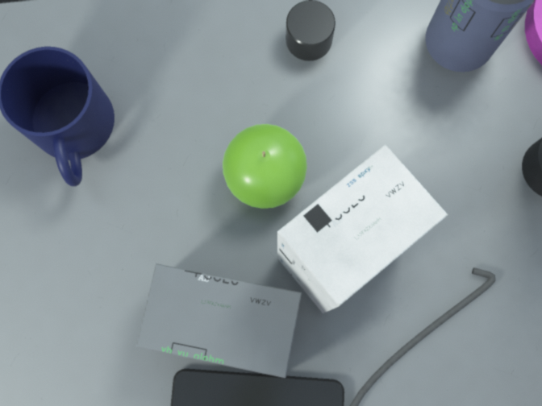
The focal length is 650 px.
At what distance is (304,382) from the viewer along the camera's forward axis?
568mm

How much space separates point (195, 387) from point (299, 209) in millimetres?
186

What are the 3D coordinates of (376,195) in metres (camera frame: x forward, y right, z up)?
(0.445, 0.072, 0.005)

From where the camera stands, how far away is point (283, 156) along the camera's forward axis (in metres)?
0.548

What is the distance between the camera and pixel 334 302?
44.1 cm

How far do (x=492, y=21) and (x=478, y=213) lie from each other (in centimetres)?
17.7

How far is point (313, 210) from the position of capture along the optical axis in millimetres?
443

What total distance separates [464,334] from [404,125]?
0.666ft

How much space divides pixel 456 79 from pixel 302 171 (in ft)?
0.632

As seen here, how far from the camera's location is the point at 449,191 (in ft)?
1.997

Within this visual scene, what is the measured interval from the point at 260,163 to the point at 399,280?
0.171 metres

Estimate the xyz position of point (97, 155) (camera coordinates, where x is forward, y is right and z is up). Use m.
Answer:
(0.619, -0.166, 0.046)

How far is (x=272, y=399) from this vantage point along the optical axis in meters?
0.565

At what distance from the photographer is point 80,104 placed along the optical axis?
0.625 meters

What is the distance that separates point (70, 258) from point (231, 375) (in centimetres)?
18.4

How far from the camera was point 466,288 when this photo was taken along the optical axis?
0.591 meters

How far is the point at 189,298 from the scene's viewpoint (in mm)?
523

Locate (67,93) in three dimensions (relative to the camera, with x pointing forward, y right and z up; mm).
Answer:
(627, -197, 106)
